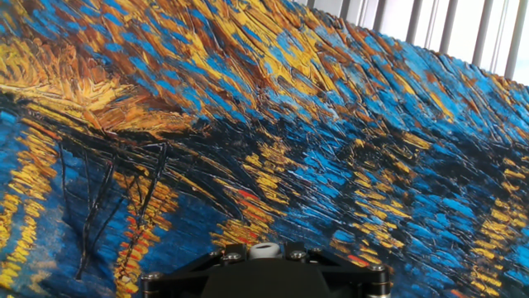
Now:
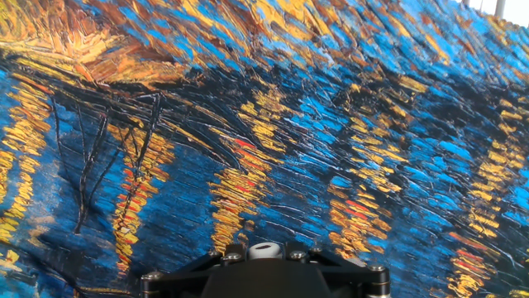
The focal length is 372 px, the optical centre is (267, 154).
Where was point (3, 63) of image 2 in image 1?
[14, 107]
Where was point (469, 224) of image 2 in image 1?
[471, 282]
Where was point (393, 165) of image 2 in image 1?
[396, 220]
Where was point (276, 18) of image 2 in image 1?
[283, 73]
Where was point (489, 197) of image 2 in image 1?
[492, 255]
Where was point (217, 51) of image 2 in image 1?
[224, 103]
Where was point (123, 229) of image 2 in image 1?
[124, 278]
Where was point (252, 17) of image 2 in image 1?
[259, 71]
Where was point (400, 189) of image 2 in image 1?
[403, 245]
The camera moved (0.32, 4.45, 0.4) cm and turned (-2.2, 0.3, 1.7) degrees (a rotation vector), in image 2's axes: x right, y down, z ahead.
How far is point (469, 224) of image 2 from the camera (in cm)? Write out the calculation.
In image 1: (471, 282)
Lens distortion: small
With the camera's turn undone = (471, 282) rotated by (2.2, -0.3, -1.7) degrees = (469, 260)
Shift in y = 260 - 224 = 36 px
Pixels from centre = 260 - 154 = 106 px
Depth = (focal length * move down - pixels from centre * move ahead) / shift = (372 * 4.45 - 106 * 0.4) / 36 = (1655.4 - 42.4) / 36 = 1613 / 36 = 44.8 cm
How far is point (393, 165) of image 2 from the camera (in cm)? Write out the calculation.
In image 1: (396, 220)
Lens distortion: small
With the camera's turn undone = (396, 220) rotated by (2.2, -0.3, -1.7) degrees = (395, 201)
Shift in y = 201 - 165 = 36 px
Pixels from centre = 201 - 154 = 47 px
Depth = (focal length * move down - pixels from centre * move ahead) / shift = (372 * 4.45 - 47 * 0.4) / 36 = (1655.4 - 18.8) / 36 = 1636.6 / 36 = 45.5 cm
